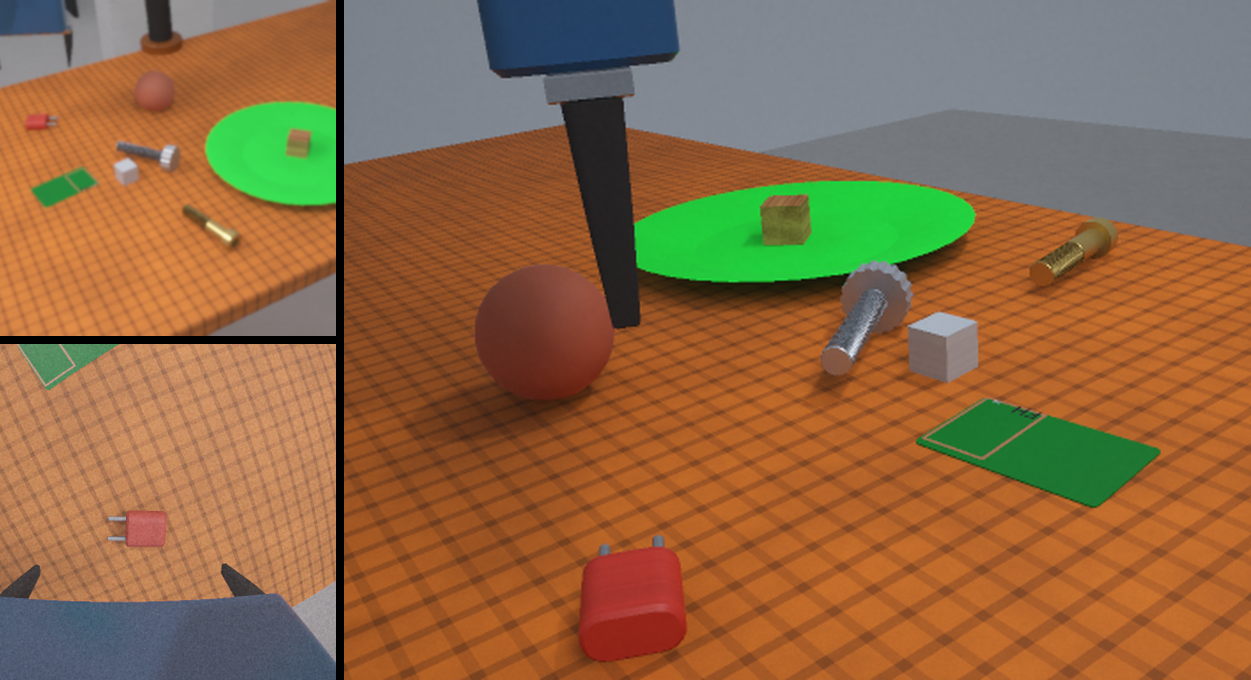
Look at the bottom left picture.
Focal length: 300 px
In this picture, the plug is left of the gripper or right?
right
Along the approach direction, how far is the plug past the fingertips? Answer in centimetres.
9.6
